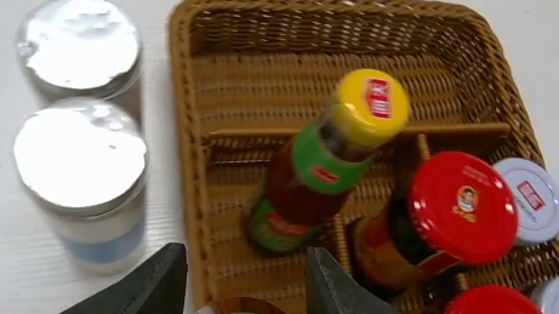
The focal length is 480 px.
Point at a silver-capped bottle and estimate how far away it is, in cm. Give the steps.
Pixel: (79, 44)
Edges: (20, 60), (141, 60)
Size in pixels = 141 - 20 = 121 px
Real size ≈ 5.7 cm
Depth = focal length · real size / size in pixels = 480 · 5.7 / 121 = 22.6 cm
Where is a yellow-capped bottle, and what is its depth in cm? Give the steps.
Pixel: (313, 173)
Edges: (295, 136), (353, 187)
Size in pixels = √((353 - 295)² + (187 - 136)²) = 77 px
Real size ≈ 4.0 cm
Depth = focal length · real size / size in pixels = 480 · 4.0 / 77 = 24.9 cm
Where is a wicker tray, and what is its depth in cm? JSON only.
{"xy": [260, 58], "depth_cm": 42.7}
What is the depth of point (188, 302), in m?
0.111
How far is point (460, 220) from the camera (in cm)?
25.7
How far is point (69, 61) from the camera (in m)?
0.231
